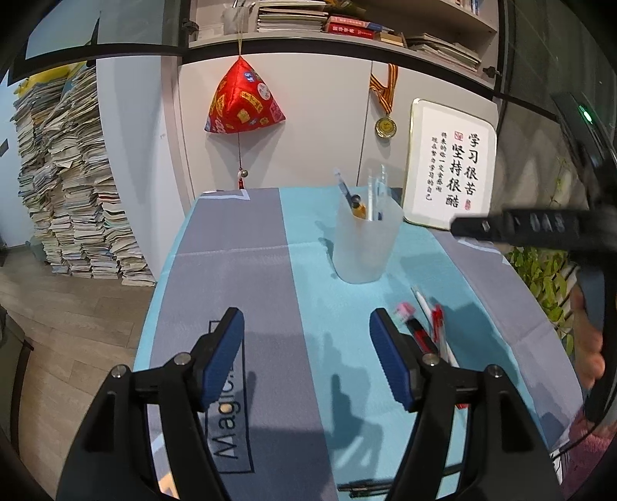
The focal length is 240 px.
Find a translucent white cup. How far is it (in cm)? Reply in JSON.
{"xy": [363, 244], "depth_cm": 24.8}
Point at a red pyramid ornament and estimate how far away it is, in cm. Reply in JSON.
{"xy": [243, 105], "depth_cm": 40.1}
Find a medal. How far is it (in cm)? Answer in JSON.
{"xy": [384, 127], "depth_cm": 58.7}
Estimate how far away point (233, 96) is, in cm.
38.8
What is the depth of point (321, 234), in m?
0.36
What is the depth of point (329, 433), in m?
0.15
